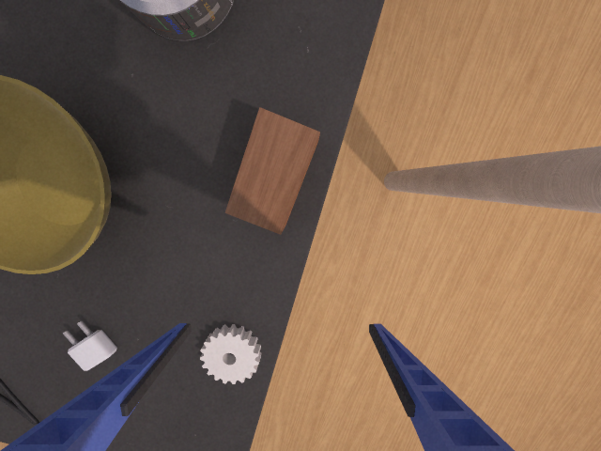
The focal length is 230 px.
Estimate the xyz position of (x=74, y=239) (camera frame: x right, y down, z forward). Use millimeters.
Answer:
(-190, 11, 192)

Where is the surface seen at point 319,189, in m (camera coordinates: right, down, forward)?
(0.016, -0.030, 0.190)

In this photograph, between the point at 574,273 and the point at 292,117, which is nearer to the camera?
the point at 292,117

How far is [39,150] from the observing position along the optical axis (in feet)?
0.62

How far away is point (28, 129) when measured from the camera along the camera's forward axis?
18.2cm

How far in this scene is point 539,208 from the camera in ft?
3.54

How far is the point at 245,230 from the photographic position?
0.654 feet

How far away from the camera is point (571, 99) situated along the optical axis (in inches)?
38.86

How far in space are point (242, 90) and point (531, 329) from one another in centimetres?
174.0

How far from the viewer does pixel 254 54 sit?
17.3cm

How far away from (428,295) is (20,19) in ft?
4.70

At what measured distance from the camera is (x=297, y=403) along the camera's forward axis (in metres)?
1.34

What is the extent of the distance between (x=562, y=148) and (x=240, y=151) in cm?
151.3

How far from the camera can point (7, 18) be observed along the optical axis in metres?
0.17

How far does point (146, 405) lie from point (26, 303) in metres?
0.15

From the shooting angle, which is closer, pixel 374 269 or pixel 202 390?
pixel 202 390
